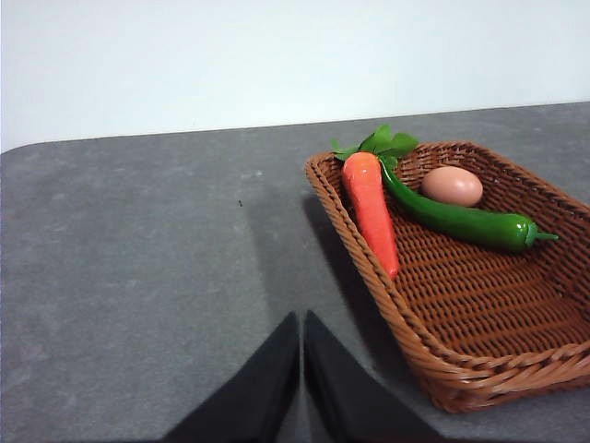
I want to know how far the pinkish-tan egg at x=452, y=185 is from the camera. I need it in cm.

The depth is 41 cm.

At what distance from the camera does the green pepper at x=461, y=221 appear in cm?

The camera is 37 cm from the green pepper at x=461, y=221.

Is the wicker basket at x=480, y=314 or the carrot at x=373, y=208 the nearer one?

That would be the wicker basket.

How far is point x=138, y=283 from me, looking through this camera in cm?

I'd say 36 cm.

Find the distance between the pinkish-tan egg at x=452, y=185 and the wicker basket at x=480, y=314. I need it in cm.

~15 cm

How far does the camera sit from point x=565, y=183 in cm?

It's 51 cm away.

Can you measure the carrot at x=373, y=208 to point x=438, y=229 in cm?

Somewhere around 7 cm.

